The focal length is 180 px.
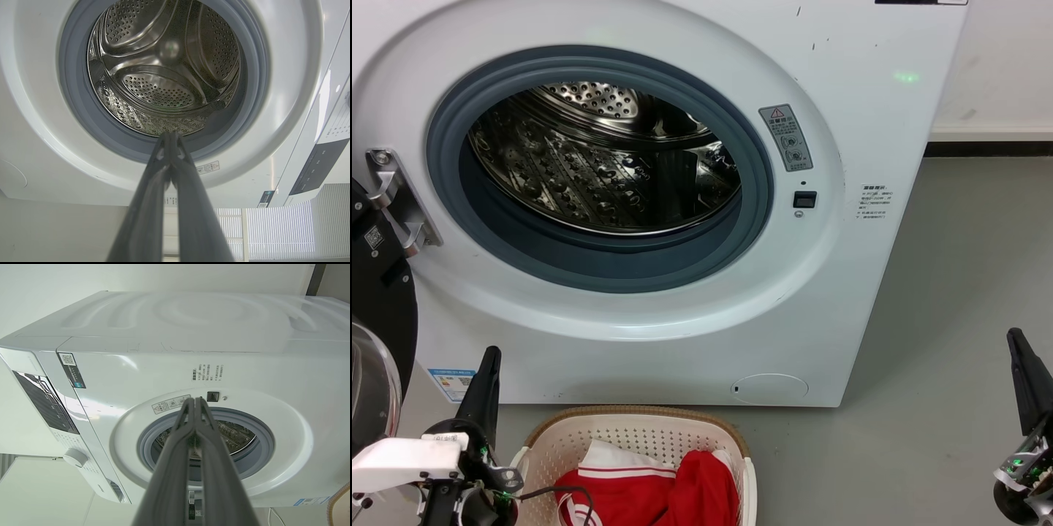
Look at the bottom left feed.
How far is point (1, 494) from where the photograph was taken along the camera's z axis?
1.234 meters

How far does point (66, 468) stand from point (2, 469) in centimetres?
55.2

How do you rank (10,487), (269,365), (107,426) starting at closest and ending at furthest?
(269,365), (107,426), (10,487)

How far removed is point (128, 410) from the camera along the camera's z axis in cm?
34.9

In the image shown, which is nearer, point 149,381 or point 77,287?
point 149,381

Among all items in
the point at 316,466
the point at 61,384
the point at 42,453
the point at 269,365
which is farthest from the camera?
the point at 42,453

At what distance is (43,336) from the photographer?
1.066ft

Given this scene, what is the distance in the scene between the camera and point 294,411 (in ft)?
1.048

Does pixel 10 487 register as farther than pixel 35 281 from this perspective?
Yes

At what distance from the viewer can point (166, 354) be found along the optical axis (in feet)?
0.885

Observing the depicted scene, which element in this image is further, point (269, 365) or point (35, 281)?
point (35, 281)

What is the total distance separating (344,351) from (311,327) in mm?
116

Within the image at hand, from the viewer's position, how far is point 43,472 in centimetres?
134.3

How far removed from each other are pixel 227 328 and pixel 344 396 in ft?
0.801

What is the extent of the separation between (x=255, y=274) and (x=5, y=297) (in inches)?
42.11

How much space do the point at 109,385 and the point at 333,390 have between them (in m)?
0.386

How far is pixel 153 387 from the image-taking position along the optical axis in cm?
30.9

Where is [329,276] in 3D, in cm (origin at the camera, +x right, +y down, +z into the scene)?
(59.3, -46.0, 61.2)

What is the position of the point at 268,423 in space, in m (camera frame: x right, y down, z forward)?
(0.204, 0.063, 0.375)

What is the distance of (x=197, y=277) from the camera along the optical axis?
0.716 meters

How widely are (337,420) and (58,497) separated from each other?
4.897 feet

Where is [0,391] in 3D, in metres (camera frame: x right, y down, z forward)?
(-0.998, -0.020, 1.090)

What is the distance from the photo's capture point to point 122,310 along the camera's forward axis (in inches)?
17.60
